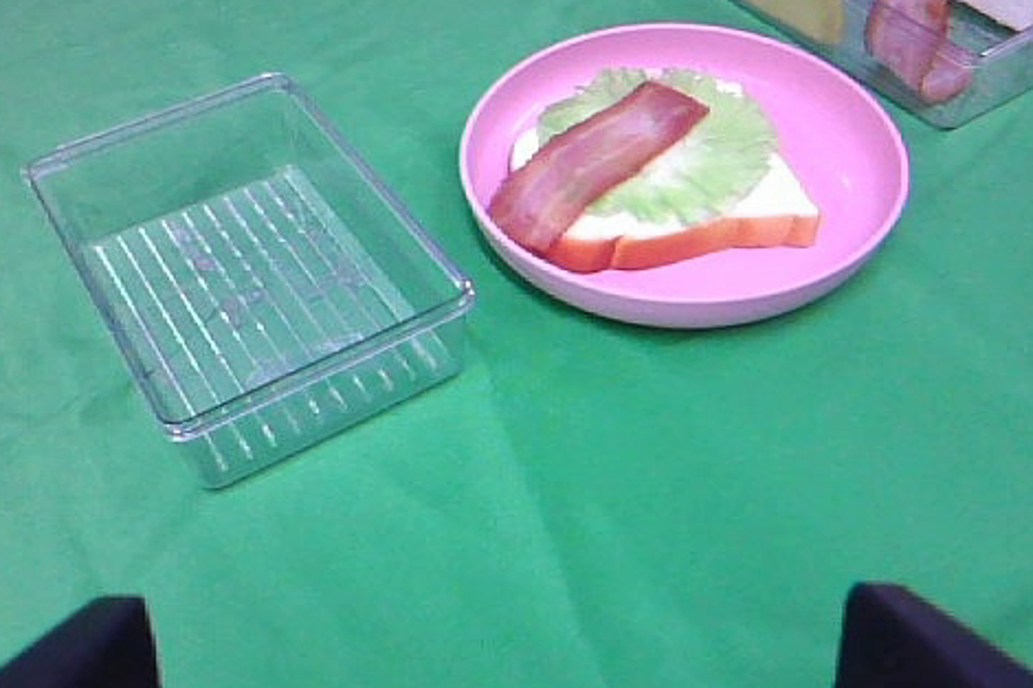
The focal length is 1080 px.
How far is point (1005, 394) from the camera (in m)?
0.457
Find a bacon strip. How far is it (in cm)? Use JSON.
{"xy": [616, 141], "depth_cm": 52.5}
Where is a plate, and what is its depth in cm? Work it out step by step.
Pixel: (840, 141)
Edges: (460, 174), (908, 174)
Size in pixels = 908 - 460 = 448 px
True size ≈ 20.8 cm
Distance from the camera = focal length · true size / size in pixels = 1080 · 20.8 / 448 = 50.1 cm
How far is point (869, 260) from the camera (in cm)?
51.0
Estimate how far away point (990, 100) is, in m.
0.573
